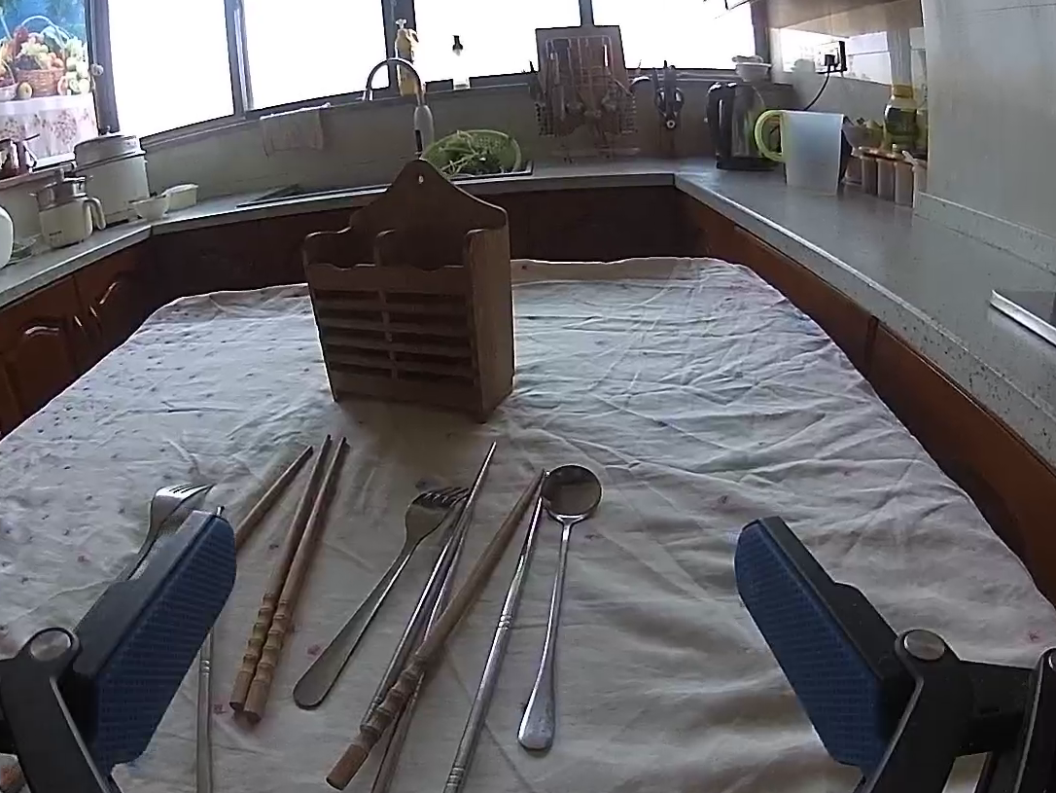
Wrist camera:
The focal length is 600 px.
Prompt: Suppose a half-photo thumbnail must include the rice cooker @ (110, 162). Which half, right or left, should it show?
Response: left

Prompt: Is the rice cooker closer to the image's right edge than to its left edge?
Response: no

